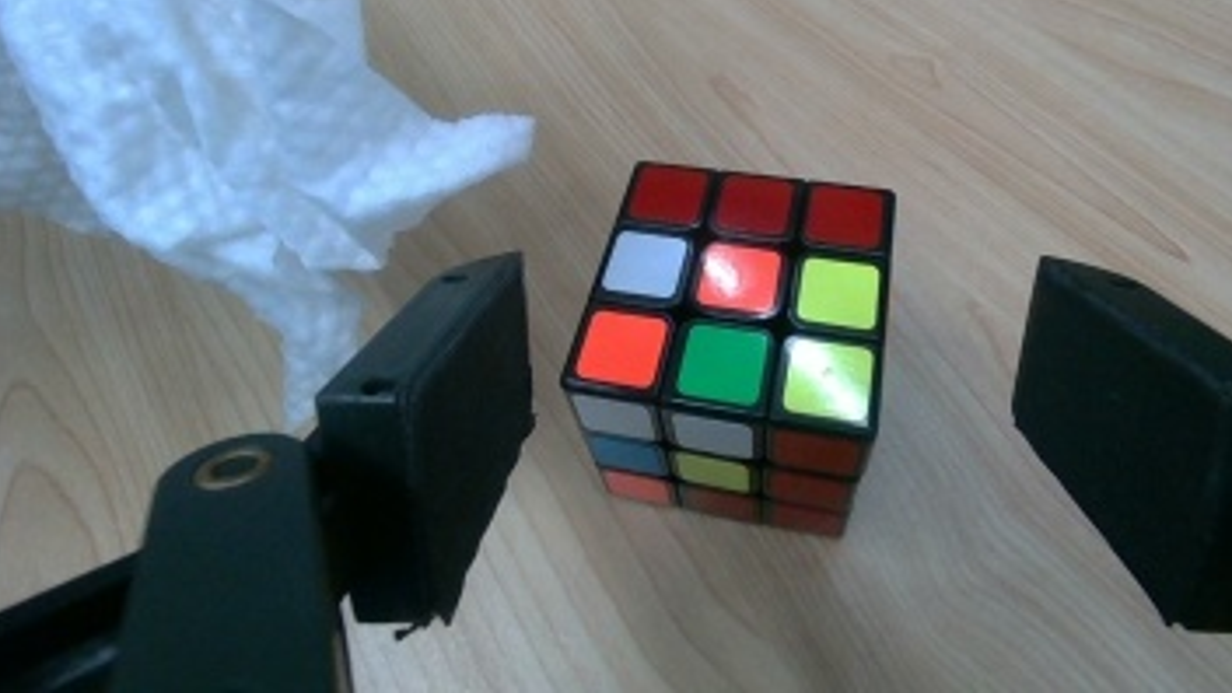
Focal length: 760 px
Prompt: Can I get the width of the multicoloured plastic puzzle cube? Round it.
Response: ~5 cm

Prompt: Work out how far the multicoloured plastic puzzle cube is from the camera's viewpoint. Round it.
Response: ~13 cm

